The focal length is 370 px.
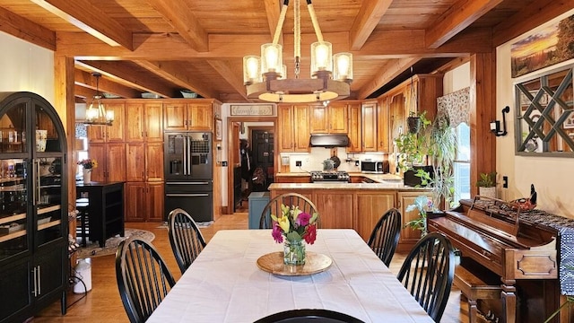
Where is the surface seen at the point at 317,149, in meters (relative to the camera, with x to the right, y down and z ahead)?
(0.65, -0.26, 7.79)

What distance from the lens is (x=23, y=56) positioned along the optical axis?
3.20 meters

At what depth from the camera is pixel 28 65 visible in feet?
10.7

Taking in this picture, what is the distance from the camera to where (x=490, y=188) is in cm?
331

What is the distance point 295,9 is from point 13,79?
2.53m

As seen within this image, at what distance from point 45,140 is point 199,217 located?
4000mm

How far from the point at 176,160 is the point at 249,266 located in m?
5.12

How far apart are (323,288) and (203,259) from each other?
81cm

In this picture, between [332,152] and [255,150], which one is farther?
[255,150]

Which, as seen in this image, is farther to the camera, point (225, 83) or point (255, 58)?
point (225, 83)

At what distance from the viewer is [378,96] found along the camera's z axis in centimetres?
746

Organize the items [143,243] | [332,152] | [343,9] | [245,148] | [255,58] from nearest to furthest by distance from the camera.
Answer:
1. [143,243]
2. [255,58]
3. [343,9]
4. [332,152]
5. [245,148]

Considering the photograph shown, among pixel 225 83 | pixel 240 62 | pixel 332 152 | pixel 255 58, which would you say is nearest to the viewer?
pixel 255 58

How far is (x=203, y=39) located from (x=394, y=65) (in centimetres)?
267

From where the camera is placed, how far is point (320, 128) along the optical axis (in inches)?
297

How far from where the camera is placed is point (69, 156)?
361cm

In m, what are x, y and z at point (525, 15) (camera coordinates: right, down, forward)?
(1.91, -1.17, 2.96)

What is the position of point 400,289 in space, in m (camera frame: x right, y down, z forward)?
(0.52, 0.59, 1.69)

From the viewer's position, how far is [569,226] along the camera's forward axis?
7.04ft

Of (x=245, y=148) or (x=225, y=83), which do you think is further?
(x=245, y=148)

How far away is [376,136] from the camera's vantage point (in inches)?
280

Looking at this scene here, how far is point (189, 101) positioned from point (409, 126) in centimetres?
409

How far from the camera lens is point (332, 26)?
348 centimetres
